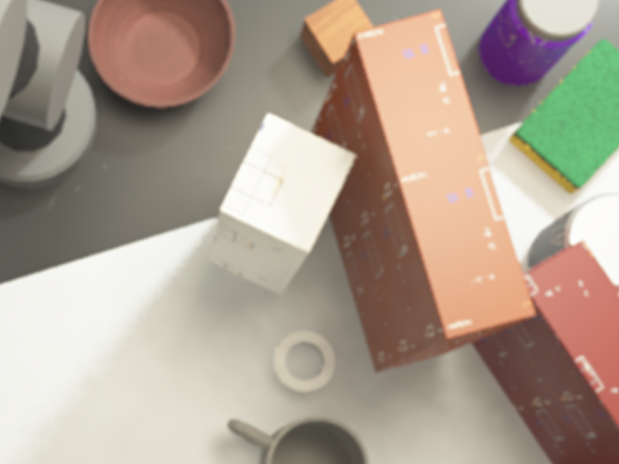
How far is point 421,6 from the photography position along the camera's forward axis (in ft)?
3.892

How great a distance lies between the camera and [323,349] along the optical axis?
1.104 meters

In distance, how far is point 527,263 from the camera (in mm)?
1149

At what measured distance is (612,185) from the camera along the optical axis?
1.174 meters

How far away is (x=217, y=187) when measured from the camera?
1140 millimetres

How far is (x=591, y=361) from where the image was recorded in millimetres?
933

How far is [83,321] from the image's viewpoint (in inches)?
43.54

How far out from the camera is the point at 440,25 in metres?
0.888

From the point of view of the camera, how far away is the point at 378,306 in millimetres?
1037
